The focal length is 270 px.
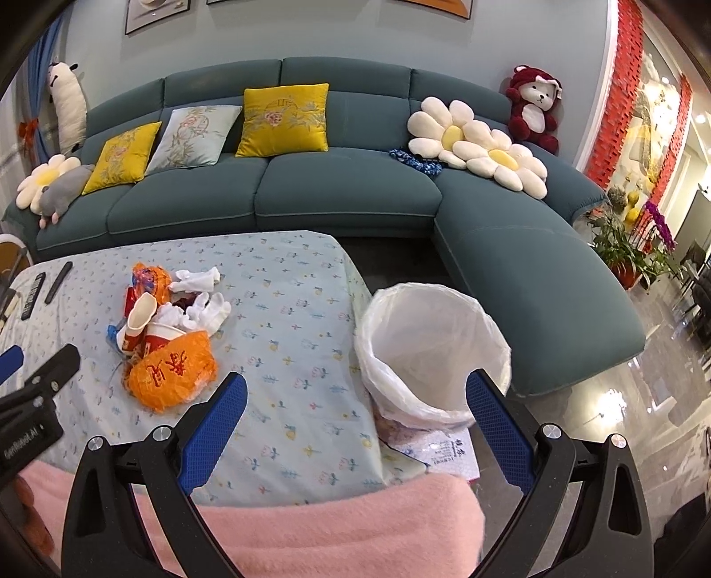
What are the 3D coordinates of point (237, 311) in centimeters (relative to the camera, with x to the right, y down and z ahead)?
(-20.6, 2.1, 44.5)

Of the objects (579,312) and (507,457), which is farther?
(579,312)

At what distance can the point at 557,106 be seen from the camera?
1.12 metres

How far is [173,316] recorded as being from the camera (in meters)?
0.35

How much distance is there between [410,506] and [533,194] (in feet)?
4.52

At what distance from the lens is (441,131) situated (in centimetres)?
123.2

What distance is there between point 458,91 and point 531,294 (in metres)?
1.35

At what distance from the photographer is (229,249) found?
55.5 centimetres

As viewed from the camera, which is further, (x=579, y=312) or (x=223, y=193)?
(x=223, y=193)

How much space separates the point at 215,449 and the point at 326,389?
298mm

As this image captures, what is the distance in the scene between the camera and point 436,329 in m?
0.54

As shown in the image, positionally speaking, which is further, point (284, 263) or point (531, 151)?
point (531, 151)

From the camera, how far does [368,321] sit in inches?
15.87

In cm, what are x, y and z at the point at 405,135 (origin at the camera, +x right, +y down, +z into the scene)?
(25.7, -87.2, 127.4)

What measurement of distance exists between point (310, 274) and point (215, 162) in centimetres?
90.6

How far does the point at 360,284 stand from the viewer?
2.282 feet

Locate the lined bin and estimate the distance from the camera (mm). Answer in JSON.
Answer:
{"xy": [429, 351], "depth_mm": 574}

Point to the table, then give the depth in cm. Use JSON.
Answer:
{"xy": [302, 320], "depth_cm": 44.7}

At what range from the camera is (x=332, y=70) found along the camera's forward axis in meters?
1.08
